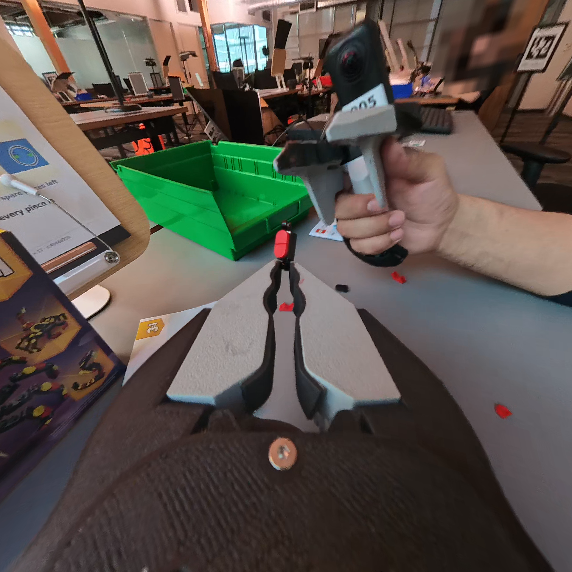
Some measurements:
Does the camera see point (349,104) from a shorter distance than point (324,86)?
Yes
Does the camera see point (561,56) from a shorter distance than point (145,259)?
No
Does the camera see point (391,109) from a shorter distance than point (354,151)?
Yes
Compute the norm of the vector from point (354,151) to point (145,259).
0.319 m
Looking at this photo, what's the depth of point (248,352)?
0.077 m
What distance is there between point (349,104) and point (391,109)?
0.110 m
Estimate, in the real 3D scene, the distance from point (248,352) to point (561,56).
7.321 m
